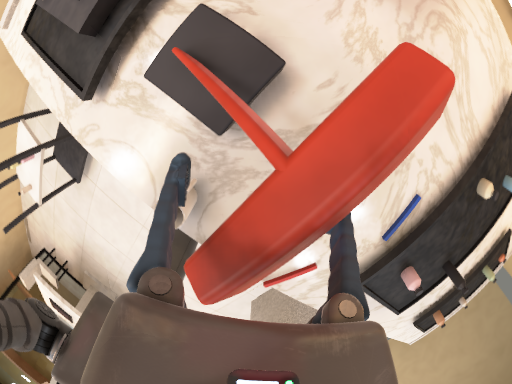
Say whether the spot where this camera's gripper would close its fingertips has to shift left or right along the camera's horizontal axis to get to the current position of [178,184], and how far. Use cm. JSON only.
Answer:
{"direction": "left", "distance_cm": 5.9}

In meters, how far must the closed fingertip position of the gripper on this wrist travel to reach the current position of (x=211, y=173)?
0.264

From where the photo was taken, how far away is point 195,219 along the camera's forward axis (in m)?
0.473

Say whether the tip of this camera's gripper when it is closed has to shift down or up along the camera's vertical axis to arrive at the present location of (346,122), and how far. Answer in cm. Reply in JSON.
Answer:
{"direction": "up", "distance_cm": 2.5}

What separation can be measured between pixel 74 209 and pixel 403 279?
2.669 metres

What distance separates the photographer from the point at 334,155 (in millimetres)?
86

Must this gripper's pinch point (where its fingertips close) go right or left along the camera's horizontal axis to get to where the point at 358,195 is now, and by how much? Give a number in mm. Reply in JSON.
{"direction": "right", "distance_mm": 45}

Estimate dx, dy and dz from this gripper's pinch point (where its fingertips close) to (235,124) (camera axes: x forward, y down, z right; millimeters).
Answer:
(196, -124, -44)

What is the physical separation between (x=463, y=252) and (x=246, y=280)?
3.140 ft

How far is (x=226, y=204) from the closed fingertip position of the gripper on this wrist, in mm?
286

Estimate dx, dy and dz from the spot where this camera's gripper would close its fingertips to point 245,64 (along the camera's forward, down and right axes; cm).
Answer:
(7.8, -18.2, -2.0)

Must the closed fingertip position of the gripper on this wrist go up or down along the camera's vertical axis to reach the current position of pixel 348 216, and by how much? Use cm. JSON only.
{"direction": "down", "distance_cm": 2.6}

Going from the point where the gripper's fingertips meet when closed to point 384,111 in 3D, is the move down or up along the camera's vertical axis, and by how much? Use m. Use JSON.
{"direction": "up", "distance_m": 0.029}

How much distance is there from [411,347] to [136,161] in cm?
503.5

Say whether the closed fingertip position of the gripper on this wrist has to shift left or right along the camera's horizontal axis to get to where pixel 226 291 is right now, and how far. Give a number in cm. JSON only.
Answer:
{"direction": "left", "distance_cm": 2.3}

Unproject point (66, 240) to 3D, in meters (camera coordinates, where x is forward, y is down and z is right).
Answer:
(1.777, 0.659, -2.577)

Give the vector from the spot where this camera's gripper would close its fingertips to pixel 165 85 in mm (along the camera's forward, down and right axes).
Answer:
(92, -165, -151)

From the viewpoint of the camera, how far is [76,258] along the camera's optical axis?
1919mm

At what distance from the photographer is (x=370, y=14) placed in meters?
0.247

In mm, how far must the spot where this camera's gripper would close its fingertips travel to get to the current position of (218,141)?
245
